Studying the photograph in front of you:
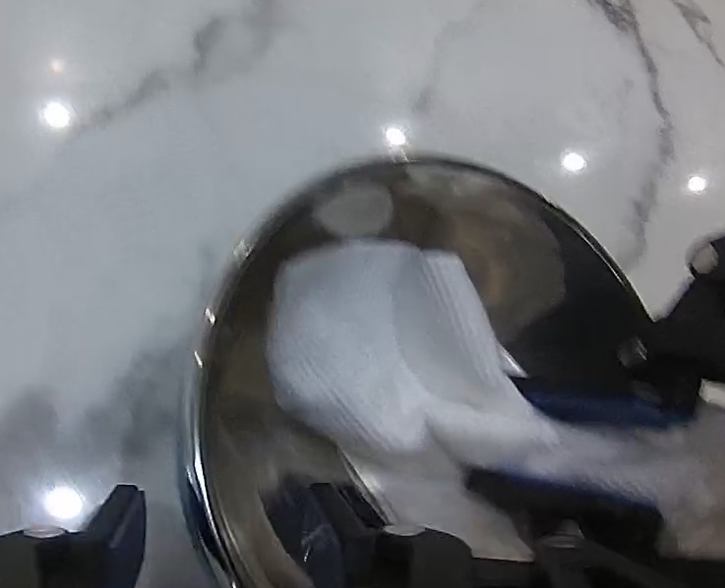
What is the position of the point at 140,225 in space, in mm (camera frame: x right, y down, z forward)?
(-64, -20, 205)

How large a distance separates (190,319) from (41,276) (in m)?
0.04

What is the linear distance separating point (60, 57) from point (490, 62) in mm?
173

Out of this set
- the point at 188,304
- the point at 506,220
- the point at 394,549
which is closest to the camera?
the point at 394,549

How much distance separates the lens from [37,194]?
19.5 cm

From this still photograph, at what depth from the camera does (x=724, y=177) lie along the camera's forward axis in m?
0.35

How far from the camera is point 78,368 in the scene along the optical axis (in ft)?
0.60

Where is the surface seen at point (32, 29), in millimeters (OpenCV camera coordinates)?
(-105, -89, 213)

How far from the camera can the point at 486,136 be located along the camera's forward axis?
279mm

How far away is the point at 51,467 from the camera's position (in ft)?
0.56

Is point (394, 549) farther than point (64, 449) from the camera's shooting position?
No

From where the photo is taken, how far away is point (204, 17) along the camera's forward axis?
243 millimetres

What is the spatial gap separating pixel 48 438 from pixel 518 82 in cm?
23.3

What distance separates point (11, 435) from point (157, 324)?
0.05 m

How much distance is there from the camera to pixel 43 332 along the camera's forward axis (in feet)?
0.60

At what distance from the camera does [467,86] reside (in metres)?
0.28

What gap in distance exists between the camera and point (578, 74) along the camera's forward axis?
0.32m

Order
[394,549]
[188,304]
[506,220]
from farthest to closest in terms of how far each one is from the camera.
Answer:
[188,304]
[506,220]
[394,549]

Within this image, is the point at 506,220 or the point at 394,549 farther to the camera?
the point at 506,220

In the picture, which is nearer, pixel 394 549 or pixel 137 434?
pixel 394 549

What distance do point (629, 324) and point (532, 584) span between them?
92mm

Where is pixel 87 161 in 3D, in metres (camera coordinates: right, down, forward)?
(-0.080, -0.040, 0.205)

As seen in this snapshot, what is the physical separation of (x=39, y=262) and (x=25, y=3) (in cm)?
9.7
